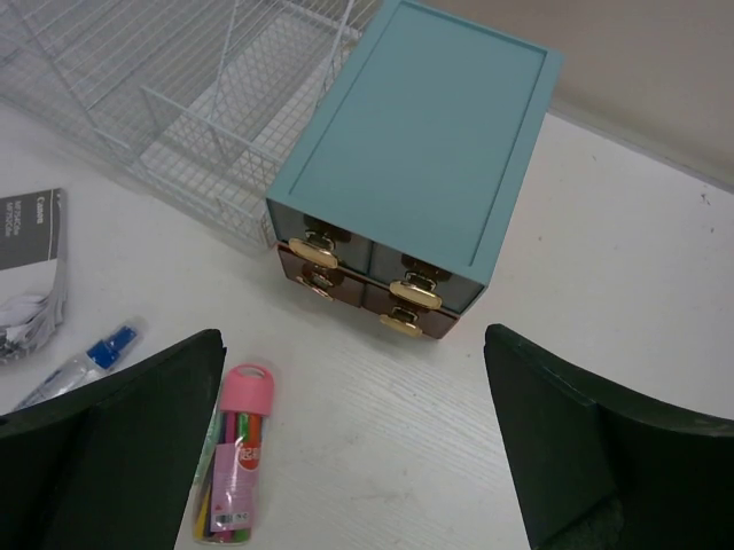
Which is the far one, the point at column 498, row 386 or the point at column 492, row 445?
Probably the point at column 492, row 445.
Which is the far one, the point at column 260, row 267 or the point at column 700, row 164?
Probably the point at column 700, row 164.
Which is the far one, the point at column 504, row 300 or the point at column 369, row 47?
Probably the point at column 504, row 300.
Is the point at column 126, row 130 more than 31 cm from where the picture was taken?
yep
